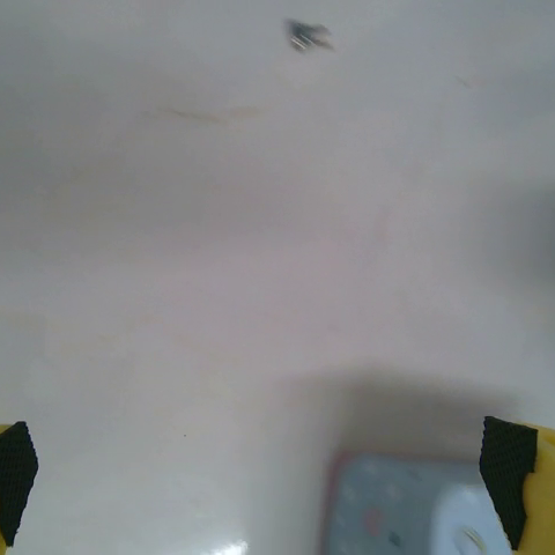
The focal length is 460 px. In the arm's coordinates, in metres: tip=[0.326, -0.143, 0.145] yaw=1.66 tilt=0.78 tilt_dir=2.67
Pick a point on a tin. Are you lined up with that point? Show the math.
Tin: at (397, 510)
Spot straight below the gripper: (123, 396)
Offset right in the picture ≈ 0.117 m
Offset up in the picture ≈ -0.054 m
Picture right, in the arm's axes = (cos(yaw), sin(yaw)) = (cos(1.66), sin(1.66)) = (-0.089, 0.996)
Picture up, in the arm's axes = (-sin(yaw), cos(yaw)) = (-0.996, -0.089)
Move = offset right * picture right + offset up * picture up = 0.117 * (-0.089, 0.996) + (-0.054) * (-0.996, -0.089) = (0.043, 0.121) m
Target = tip + move = (0.326, -0.143) + (0.043, 0.121) = (0.369, -0.022) m
Length of the move = sqrt(0.043^2 + 0.121^2) = 0.128 m
Lined up (within 0.02 m)? 0.128 >= 0.02, so no
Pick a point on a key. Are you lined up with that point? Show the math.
Key: at (308, 36)
Spot straight below the gripper: (123, 396)
Offset right in the picture ≈ 0.103 m
Offset up in the picture ≈ 0.215 m
Picture right, in the arm's axes = (cos(yaw), sin(yaw)) = (cos(1.66), sin(1.66)) = (-0.089, 0.996)
Picture up, in the arm's axes = (-sin(yaw), cos(yaw)) = (-0.996, -0.089)
Move = offset right * picture right + offset up * picture up = 0.103 * (-0.089, 0.996) + 0.215 * (-0.996, -0.089) = (-0.223, 0.083) m
Target = tip + move = (0.326, -0.143) + (-0.223, 0.083) = (0.103, -0.060) m
Length of the move = sqrt((-0.223)^2 + 0.083^2) = 0.238 m
Lined up (within 0.02 m)? 0.238 >= 0.02, so no
